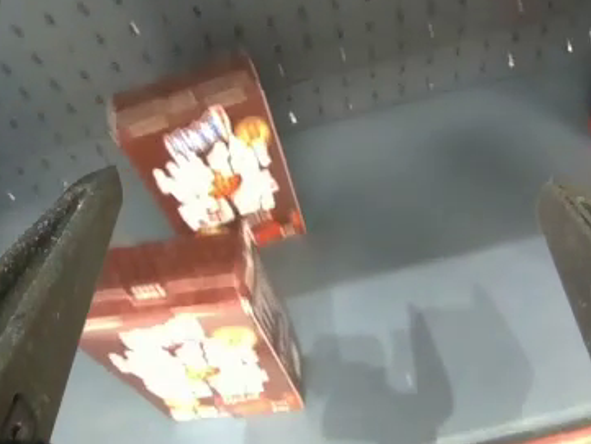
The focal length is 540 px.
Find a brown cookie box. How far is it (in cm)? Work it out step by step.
Pixel: (193, 126)
Endpoints: (145, 185), (279, 139)
Span in the image = √((279 - 145)² + (185 - 139)²) = 142 px
Actual span ≈ 9.1 cm
Depth = focal length · actual span / span in the image = 540 · 9.1 / 142 = 34.6 cm
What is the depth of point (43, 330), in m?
0.09
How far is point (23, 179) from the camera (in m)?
0.49
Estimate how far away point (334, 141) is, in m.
0.49
